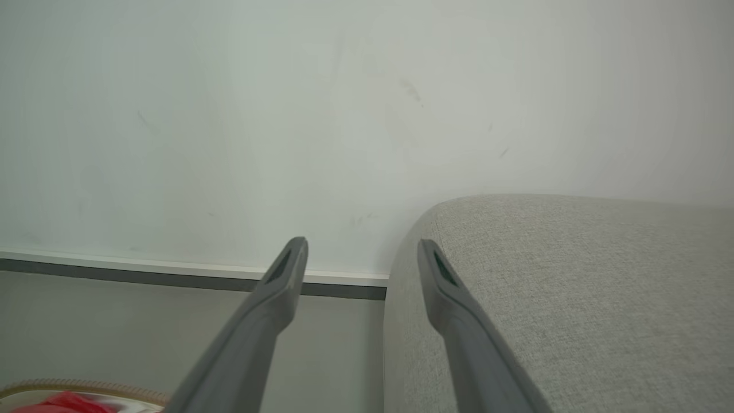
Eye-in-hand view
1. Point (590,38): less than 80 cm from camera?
Yep.
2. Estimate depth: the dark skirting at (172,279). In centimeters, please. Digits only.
62.5
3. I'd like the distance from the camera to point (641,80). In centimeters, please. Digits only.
37.8
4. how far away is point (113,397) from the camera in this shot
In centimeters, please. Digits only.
30.3
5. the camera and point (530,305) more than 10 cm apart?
Yep.
